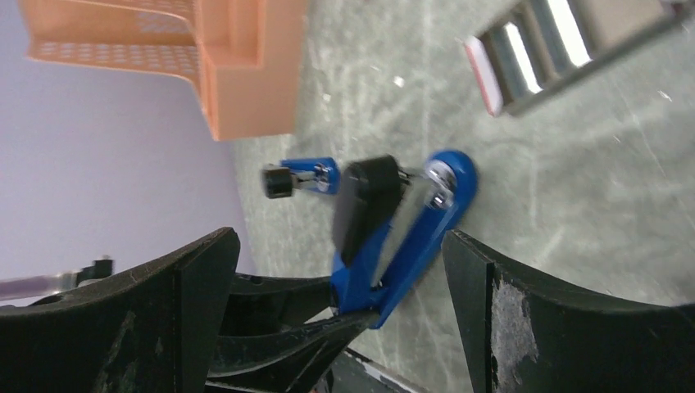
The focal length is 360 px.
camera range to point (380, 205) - 17.2 centimetres
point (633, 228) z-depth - 13.1 centimetres
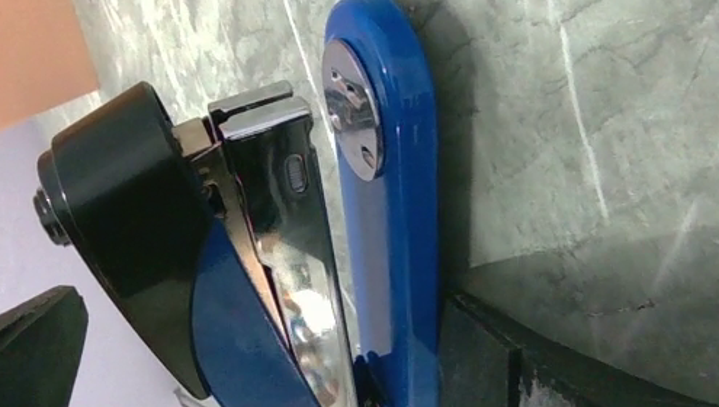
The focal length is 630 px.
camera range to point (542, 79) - 10.4 centimetres
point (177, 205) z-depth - 10.3 centimetres
